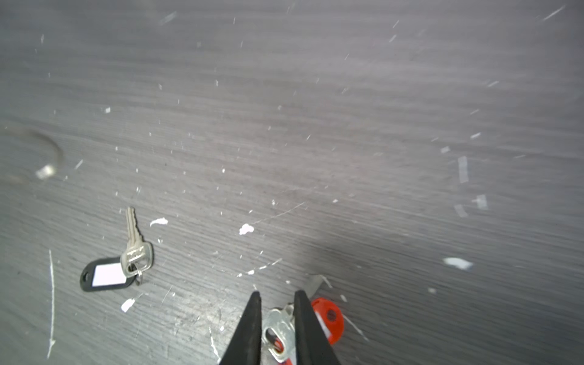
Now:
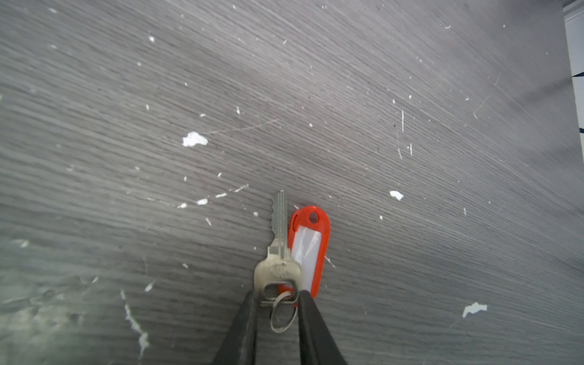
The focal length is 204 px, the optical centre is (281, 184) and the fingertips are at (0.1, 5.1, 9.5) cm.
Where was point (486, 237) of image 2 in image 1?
out of view
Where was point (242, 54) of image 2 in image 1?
[275, 160]
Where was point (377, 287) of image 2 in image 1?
out of view
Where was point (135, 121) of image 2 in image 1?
[216, 223]
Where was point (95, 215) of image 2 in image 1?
[199, 280]
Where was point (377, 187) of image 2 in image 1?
[422, 254]
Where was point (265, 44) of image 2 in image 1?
[293, 145]
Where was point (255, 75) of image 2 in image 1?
[286, 172]
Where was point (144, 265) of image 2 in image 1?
[220, 313]
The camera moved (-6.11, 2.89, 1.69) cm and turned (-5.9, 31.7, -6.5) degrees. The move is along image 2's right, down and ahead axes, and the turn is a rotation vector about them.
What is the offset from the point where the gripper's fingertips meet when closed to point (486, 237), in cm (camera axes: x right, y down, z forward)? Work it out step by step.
Match in image 1: out of view, so can't triangulate
Depth ≈ 17.5 cm
Right of the camera ≈ 17.7 cm
Down from the camera ≈ 4.2 cm
From the fingertips = (right, down, depth) - fingertips = (17.7, 4.2, 17.5) - (0.1, 5.1, 9.5) = (17.6, -0.9, 8.0) cm
Between the fingers? no
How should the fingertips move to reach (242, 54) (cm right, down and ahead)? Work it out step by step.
Match in image 1: (275, 160)
Lens distortion: small
Corrected for the turn = (275, 160) rotated by (5.9, -31.7, 6.5) degrees = (150, 123)
Parallax in x = 150 - 242 = -92 px
Pixels from centre = 150 - 281 = -131 px
Depth = (focal length × move right - pixels from centre × move ahead) / parallax = (204 × (-6.11) - (-131) × 1.69) / (-92) = (-1246.44 - (-221.39)) / (-92) = -1025.05 / (-92) = 11.1 cm
Right of the camera ≈ -2.2 cm
Down from the camera ≈ -6.5 cm
From the fingertips = (right, down, depth) - fingertips = (-2.2, -6.5, 11.1) - (0.1, 5.1, 9.5) = (-2.3, -11.6, 1.6) cm
Between the fingers? no
